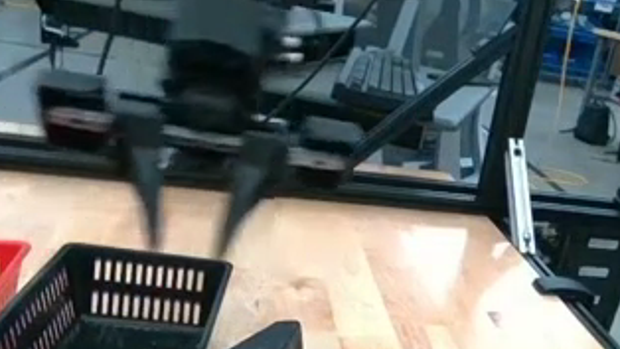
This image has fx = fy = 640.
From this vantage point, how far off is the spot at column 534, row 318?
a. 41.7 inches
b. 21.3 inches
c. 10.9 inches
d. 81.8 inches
b. 21.3 inches
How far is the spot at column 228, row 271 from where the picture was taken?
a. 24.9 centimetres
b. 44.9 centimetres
b. 44.9 centimetres
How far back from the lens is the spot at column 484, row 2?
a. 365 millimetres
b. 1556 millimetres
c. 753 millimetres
b. 1556 millimetres
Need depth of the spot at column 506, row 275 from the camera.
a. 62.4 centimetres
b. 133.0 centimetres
a. 62.4 centimetres
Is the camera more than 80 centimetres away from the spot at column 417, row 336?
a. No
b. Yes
a. No
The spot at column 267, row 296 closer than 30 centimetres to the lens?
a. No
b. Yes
a. No
